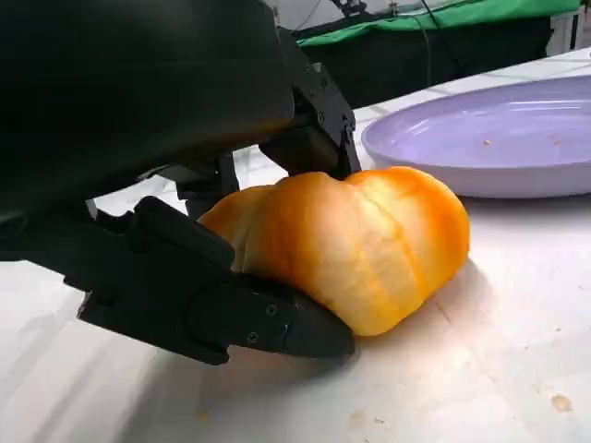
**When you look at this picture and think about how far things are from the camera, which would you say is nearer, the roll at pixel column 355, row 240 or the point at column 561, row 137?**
the roll at pixel column 355, row 240

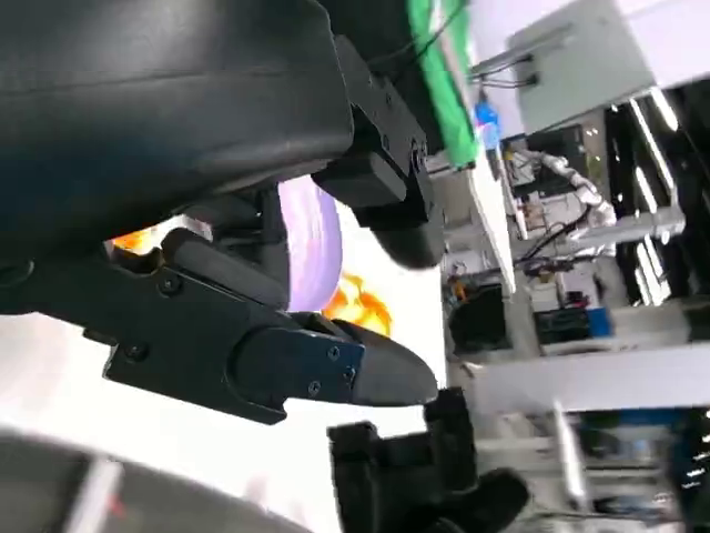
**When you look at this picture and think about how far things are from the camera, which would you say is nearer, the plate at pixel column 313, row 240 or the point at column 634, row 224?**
the plate at pixel column 313, row 240

